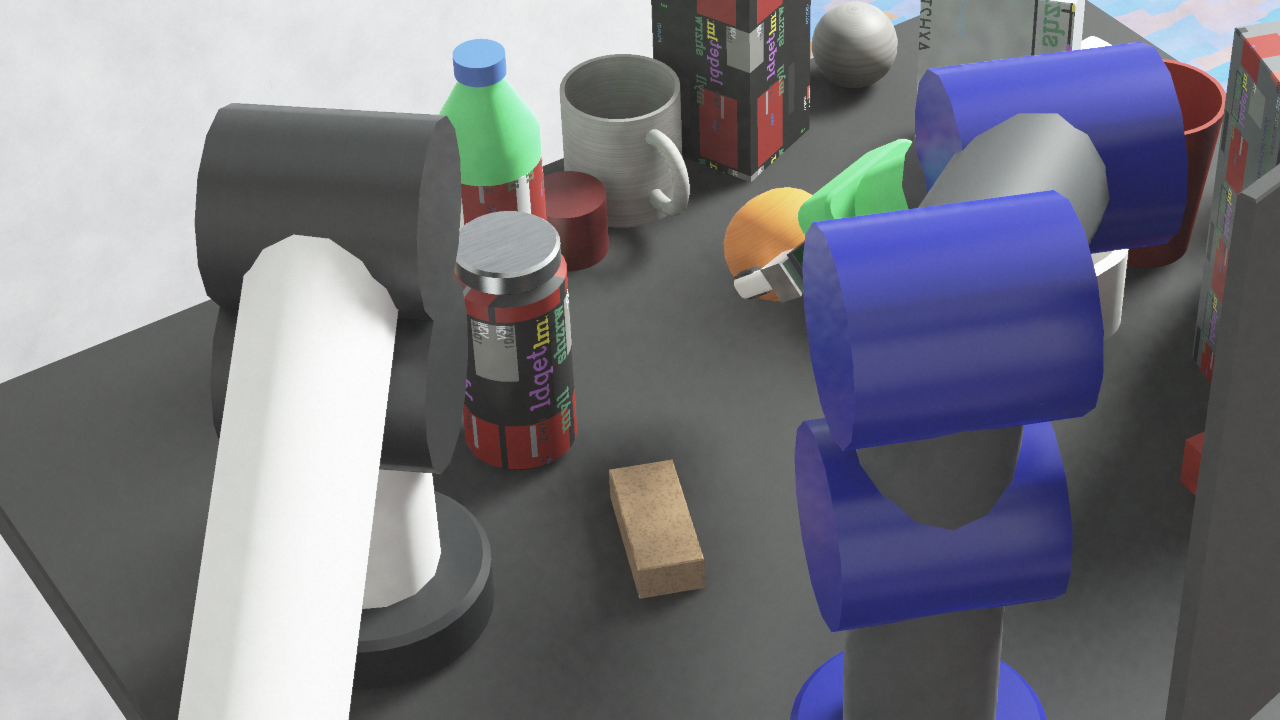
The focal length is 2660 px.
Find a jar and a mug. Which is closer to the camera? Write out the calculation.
Jar: pixel (516, 341), depth ≈ 142.7 cm
Mug: pixel (630, 145), depth ≈ 162.4 cm
Compare the depths: 142.7 < 162.4
Closer: jar
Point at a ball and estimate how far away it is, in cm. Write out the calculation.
Pixel: (854, 44)
Opposite edges: (812, 45), (896, 45)
Size in the image = 896 - 812 = 84 px
Actual size ≈ 5.5 cm
Distance = focal length · actual size / size in the image = 2660 · 5.5 / 84 = 174.2 cm
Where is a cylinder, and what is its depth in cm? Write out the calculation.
Pixel: (578, 217)
Opposite edges: (573, 171), (580, 269)
Size in the image = √((580 - 573)² + (269 - 171)²) = 98 px
Actual size ≈ 6.1 cm
Distance = focal length · actual size / size in the image = 2660 · 6.1 / 98 = 165.6 cm
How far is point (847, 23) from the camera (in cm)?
173.6
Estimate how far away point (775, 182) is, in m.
1.695
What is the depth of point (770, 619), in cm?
139.9
